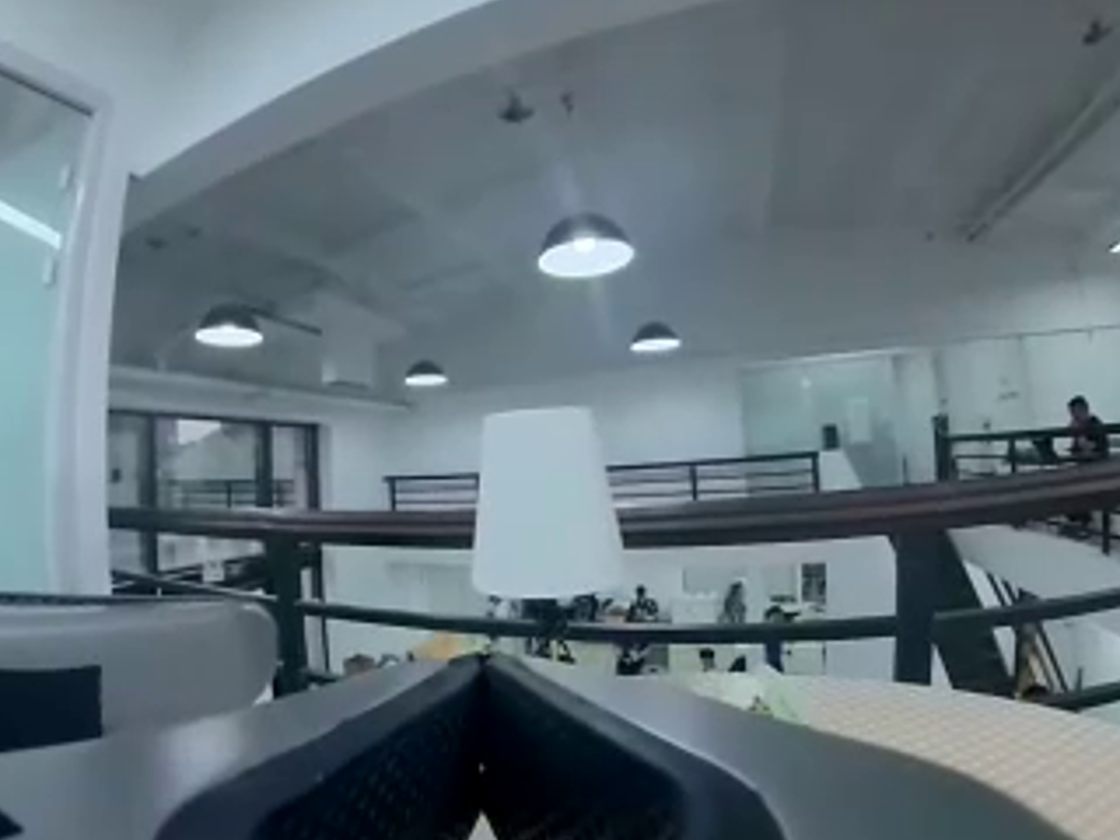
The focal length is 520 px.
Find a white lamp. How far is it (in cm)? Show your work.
Pixel: (544, 502)
Edges: (546, 407), (546, 600)
Size in pixels = 600 - 407 = 193 px
Physical size ~ 17.3 cm
Distance = focal length * physical size / size in pixels = 520 * 17.3 / 193 = 46.6 cm
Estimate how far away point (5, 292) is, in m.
1.258
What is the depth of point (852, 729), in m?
0.457
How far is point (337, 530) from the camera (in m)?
1.148
